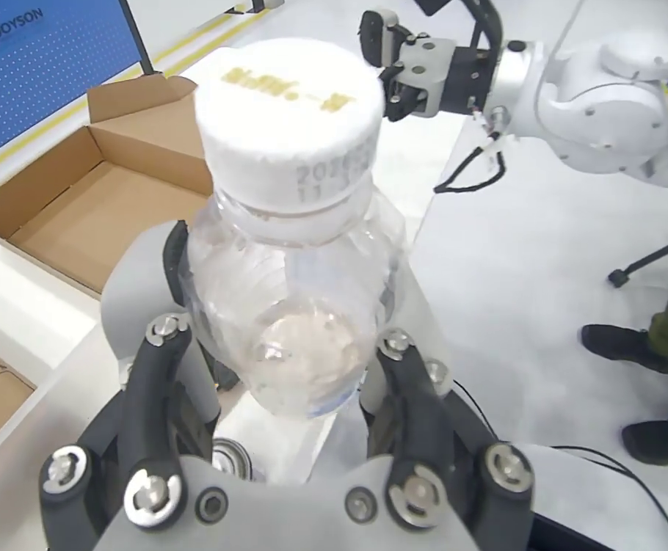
The distance from the camera to the white cap near (x=291, y=109) is six centimetres.
A straight line from the white cap near (x=291, y=109) to pixel (x=631, y=508) would be eighty-six centimetres long.
The distance from the camera to pixel (x=561, y=371) is one hundred eleven centimetres.
The actual distance between pixel (x=631, y=168) and pixel (x=157, y=336) is close to thirty-seven centimetres.
